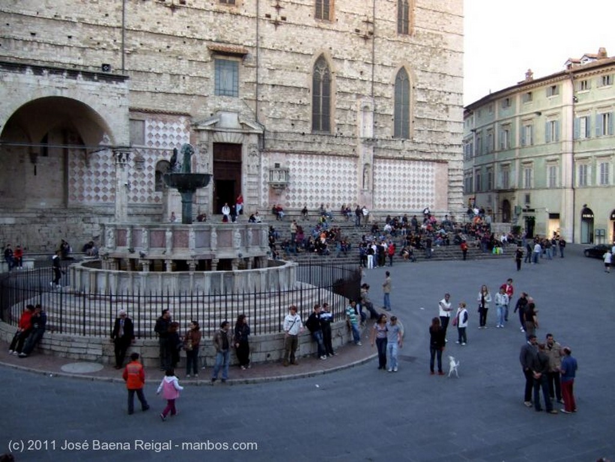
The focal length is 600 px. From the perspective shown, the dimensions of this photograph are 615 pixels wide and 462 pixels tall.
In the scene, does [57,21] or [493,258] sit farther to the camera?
[493,258]

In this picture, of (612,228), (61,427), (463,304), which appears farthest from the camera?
(612,228)

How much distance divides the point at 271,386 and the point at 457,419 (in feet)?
11.9

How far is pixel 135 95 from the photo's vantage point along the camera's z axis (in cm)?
3106

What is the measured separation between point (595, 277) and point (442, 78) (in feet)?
61.4

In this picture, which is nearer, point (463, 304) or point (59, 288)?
point (463, 304)

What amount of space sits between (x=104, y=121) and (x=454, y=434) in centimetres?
2297

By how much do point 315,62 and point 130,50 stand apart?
11204 mm

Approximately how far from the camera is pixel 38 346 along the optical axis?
512 inches

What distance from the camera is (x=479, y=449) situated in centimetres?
852

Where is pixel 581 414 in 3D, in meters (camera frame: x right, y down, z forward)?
(4.54, 3.05, 9.93)

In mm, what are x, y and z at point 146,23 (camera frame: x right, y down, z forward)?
(-8381, -10800, 31109)

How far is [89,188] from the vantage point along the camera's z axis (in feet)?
97.7

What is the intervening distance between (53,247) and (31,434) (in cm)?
2126

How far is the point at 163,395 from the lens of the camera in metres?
9.73

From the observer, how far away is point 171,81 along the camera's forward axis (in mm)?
32000

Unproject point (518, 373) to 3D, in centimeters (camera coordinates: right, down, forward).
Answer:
(438, 296, 1243)

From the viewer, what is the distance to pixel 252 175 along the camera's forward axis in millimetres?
34438

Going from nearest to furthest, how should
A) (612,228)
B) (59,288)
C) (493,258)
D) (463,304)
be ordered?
(463,304) < (59,288) < (493,258) < (612,228)

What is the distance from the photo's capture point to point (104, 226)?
16453 mm

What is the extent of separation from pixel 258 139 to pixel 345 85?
6997 millimetres

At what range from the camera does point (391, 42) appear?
38969mm
